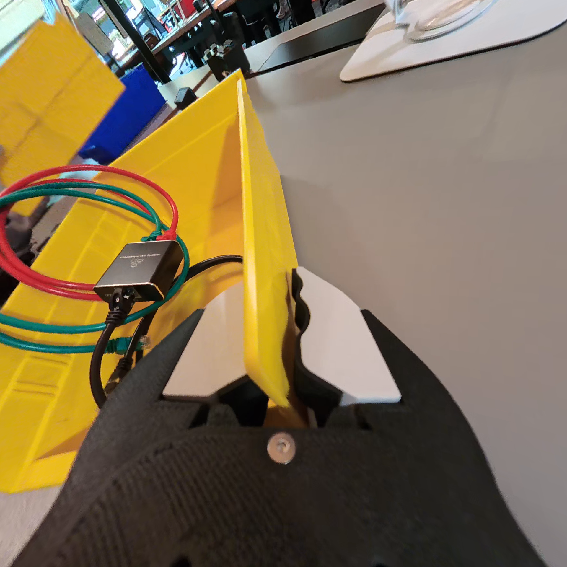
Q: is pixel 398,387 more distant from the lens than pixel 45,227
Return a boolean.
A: False
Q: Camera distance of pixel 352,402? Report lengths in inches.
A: 2.5
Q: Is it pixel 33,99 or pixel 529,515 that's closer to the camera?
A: pixel 529,515
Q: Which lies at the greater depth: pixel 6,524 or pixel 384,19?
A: pixel 384,19
